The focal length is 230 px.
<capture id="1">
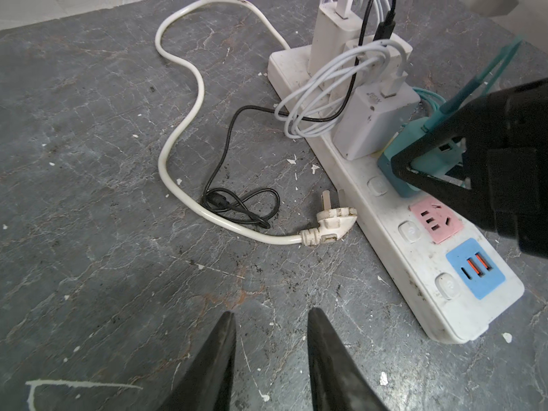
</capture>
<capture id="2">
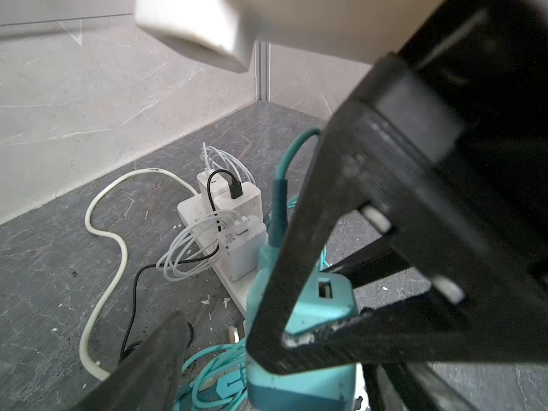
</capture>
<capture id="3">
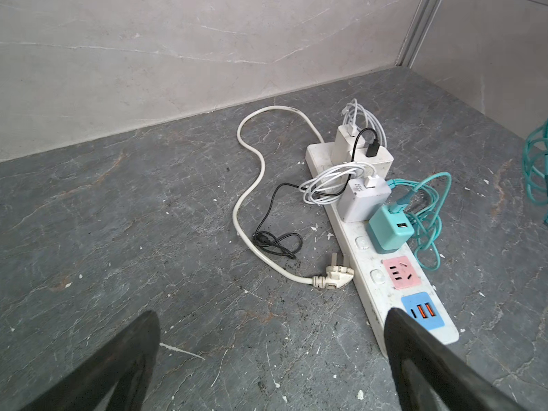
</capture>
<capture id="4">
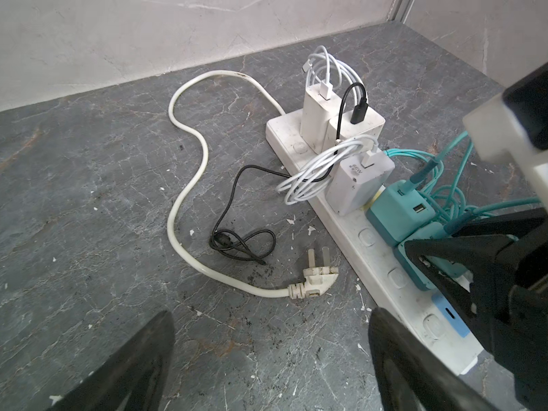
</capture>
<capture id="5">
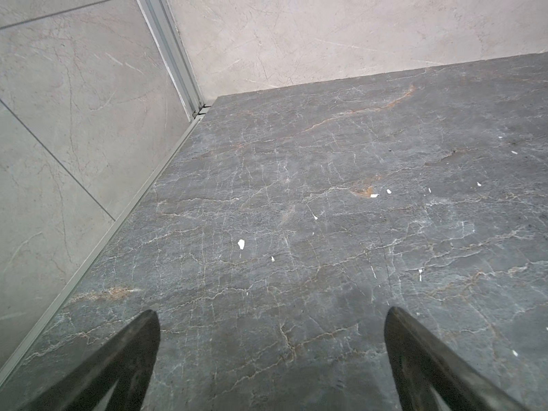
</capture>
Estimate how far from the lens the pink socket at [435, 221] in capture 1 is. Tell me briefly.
Depth: 7.6 inches.
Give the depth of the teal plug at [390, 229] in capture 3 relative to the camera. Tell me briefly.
About 10.5 inches from the camera.
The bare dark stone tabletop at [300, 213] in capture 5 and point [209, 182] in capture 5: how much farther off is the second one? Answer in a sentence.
It's 2.5 inches farther away.
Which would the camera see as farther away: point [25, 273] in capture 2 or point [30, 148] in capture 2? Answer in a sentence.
The more distant is point [30, 148] in capture 2.
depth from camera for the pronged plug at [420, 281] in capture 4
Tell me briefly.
About 7.9 inches from the camera.
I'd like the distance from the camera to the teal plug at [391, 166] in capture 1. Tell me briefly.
Roughly 7.4 inches from the viewpoint.
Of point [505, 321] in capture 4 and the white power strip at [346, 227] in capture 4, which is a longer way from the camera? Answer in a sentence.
The more distant is the white power strip at [346, 227] in capture 4.
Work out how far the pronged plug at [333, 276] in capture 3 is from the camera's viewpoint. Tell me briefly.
11.2 inches or so.
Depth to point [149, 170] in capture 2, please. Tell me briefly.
About 18.0 inches from the camera.
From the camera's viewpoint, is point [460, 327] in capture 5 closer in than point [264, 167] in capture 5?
yes
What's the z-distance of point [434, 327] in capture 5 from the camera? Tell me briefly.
Depth: 5.6 inches.
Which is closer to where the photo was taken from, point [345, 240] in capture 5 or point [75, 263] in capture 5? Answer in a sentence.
I'd say point [345, 240] in capture 5.
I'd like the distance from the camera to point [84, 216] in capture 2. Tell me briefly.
Roughly 14.6 inches.
